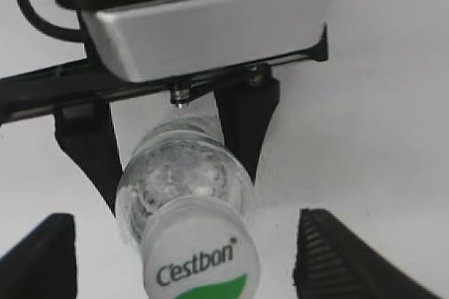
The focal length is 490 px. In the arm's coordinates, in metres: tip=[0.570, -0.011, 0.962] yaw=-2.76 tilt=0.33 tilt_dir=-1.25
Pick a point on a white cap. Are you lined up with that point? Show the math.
White cap: at (199, 273)
Going straight down, the gripper lands at: (190, 247)
Offset right in the image ≈ 0.002 m
Offset up in the image ≈ -0.006 m
Image right, in the arm's axes = (cos(yaw), sin(yaw)) = (cos(-2.76), sin(-2.76)) = (-0.928, -0.372)
Image up, in the arm's axes = (-sin(yaw), cos(yaw)) = (0.372, -0.928)
Move = offset right × image right + offset up × image up = 0.002 × (-0.928, -0.372) + (-0.006) × (0.372, -0.928) = (-0.004, 0.005) m
New position = tip + move = (0.570, -0.011) + (-0.004, 0.005) = (0.566, -0.006) m
Distance to move = √((-0.004)² + 0.005²) = 0.006 m
Lined up (within 0.02 m)? 0.006 < 0.02, so yes
